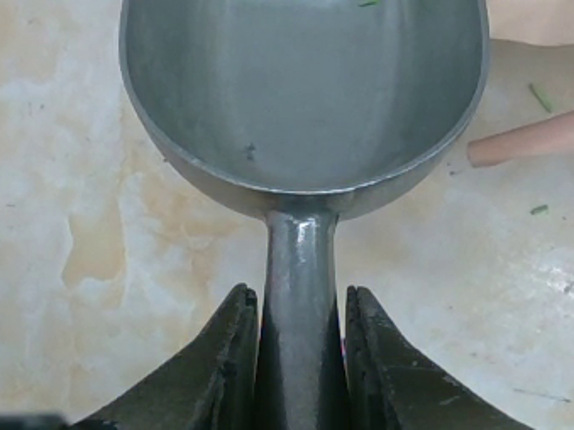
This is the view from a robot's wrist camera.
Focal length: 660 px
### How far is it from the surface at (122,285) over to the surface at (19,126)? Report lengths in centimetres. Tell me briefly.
Roughly 8.4 cm.

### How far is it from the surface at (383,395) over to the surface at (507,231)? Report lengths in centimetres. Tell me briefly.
Roughly 16.8 cm.

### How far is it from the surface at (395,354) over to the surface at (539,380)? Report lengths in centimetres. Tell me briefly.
Roughly 15.8 cm.

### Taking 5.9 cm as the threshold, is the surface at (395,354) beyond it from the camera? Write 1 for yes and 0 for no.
1

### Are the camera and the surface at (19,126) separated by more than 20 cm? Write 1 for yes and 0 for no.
1

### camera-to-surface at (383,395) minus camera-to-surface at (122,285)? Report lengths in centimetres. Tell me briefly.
-18.9 cm, approximately.

